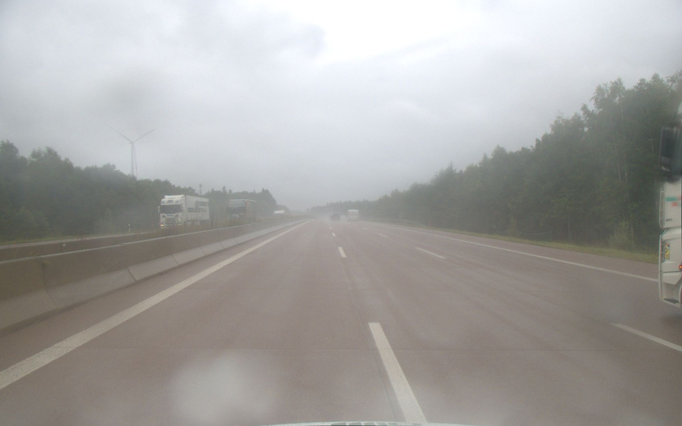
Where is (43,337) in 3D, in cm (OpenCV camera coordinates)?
(-366, 148, 693)

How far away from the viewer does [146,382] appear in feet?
17.3

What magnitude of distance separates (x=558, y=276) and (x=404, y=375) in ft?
33.4

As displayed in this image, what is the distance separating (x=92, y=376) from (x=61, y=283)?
14.0 ft

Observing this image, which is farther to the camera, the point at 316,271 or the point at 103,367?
the point at 316,271

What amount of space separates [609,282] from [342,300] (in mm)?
7002

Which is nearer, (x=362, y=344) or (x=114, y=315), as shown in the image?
(x=362, y=344)

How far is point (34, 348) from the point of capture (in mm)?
6266

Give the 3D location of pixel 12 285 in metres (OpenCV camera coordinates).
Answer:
(-4.37, 0.94, 7.50)

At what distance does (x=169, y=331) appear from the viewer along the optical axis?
7.25m

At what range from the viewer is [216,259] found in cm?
1798

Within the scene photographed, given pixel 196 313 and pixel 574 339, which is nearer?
pixel 574 339

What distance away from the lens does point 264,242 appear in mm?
28391

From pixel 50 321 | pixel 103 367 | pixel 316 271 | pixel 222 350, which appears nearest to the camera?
pixel 103 367

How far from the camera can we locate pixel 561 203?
190ft

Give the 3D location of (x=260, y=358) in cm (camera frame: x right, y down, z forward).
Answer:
(-90, 148, 599)

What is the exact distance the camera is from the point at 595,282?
43.2 ft

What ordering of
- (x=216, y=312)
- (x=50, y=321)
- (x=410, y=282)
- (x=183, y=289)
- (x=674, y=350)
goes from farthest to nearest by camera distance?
(x=410, y=282), (x=183, y=289), (x=216, y=312), (x=50, y=321), (x=674, y=350)

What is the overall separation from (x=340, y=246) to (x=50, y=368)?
1998 cm

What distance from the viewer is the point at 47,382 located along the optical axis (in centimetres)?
516

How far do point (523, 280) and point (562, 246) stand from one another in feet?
48.2

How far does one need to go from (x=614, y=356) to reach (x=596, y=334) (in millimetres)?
1130

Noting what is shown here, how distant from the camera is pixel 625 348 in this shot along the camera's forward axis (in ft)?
22.3
